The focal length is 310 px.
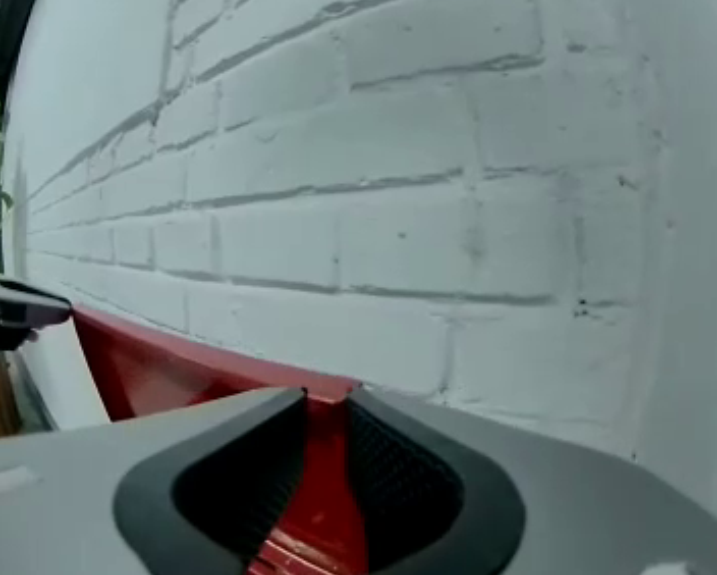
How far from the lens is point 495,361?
0.527ft

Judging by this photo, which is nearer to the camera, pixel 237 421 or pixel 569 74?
pixel 237 421

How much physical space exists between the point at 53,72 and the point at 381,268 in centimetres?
110.6

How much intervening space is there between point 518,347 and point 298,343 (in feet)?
0.463

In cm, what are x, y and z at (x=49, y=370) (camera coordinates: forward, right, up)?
(75.2, -102.9, -32.6)

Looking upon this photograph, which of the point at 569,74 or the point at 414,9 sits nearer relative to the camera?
the point at 569,74

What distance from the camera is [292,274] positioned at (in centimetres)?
21.1

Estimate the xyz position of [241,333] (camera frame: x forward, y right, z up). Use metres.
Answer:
(0.244, -0.096, -0.040)

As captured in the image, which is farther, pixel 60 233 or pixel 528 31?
pixel 60 233

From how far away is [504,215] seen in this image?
0.480 ft

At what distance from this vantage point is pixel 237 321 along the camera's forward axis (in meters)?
0.245

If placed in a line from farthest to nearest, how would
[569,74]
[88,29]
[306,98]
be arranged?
[88,29] > [306,98] > [569,74]

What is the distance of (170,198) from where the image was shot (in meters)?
0.268

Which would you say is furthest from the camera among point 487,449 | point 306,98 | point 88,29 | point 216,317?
point 88,29

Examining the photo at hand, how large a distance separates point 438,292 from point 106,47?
2.011ft

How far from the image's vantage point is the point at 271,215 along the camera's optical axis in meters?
0.211

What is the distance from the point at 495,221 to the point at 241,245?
0.181 meters

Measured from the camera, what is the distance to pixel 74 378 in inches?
22.44

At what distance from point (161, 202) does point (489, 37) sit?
31.9 centimetres

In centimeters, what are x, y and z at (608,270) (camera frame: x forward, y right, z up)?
(12.9, 12.0, 0.5)

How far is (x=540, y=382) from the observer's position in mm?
151

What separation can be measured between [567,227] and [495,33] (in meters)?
0.108

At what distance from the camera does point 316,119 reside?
182 mm
